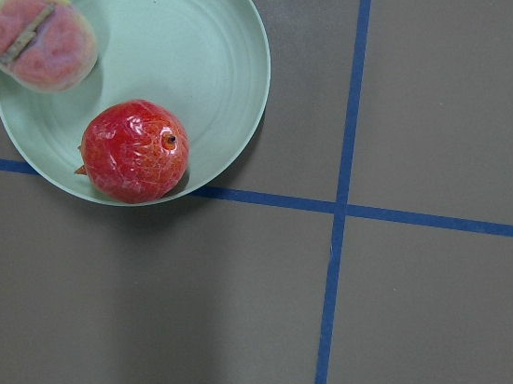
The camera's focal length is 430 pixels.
* **width across the bumpy red fruit:** 7.8 centimetres.
* **distance camera to the bumpy red fruit:** 30.7 centimetres.
